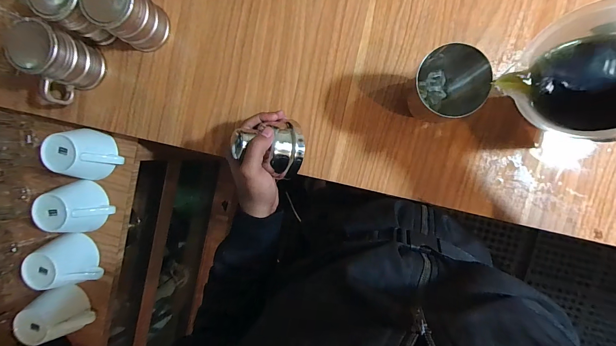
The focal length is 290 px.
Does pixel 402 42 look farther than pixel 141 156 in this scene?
No

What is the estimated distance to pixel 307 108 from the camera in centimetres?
44.6

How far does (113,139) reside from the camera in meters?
0.499

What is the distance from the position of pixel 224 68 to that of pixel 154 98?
125mm

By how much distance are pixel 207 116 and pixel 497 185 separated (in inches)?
17.80

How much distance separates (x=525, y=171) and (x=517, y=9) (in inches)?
9.18

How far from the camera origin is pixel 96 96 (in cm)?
47.9

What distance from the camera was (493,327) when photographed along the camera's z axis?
182 millimetres

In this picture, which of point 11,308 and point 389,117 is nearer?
point 389,117

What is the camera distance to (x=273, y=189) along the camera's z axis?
0.376m

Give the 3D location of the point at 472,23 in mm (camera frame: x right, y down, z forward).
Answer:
(239, -217, 421)

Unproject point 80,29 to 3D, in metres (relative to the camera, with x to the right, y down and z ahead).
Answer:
(-0.331, -0.209, 0.424)

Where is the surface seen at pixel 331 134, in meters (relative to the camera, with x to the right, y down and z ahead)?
(0.036, -0.059, 0.445)

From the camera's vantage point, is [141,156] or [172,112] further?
[141,156]

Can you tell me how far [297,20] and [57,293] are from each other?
0.606 m

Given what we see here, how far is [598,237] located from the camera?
0.420m

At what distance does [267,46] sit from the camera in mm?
449

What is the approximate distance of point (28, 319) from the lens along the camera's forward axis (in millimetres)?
469

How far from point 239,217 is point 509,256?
152.5 centimetres

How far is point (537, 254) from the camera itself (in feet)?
4.549

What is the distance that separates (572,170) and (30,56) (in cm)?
76.5
